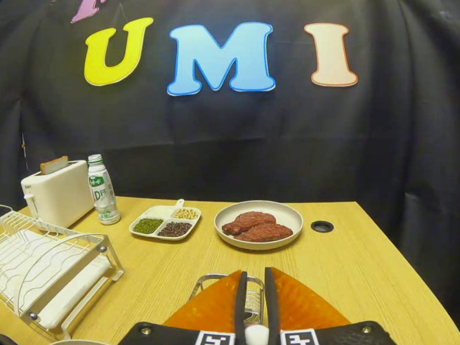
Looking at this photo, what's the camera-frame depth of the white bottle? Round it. Roughly 47 centimetres.
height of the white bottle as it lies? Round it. Roughly 20 centimetres.
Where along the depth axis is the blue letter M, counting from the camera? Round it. Roughly 65 centimetres.
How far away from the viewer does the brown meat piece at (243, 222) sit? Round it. Roughly 53 centimetres.
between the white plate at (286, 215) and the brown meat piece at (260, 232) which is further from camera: The white plate.
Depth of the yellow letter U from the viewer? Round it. Roughly 61 centimetres.
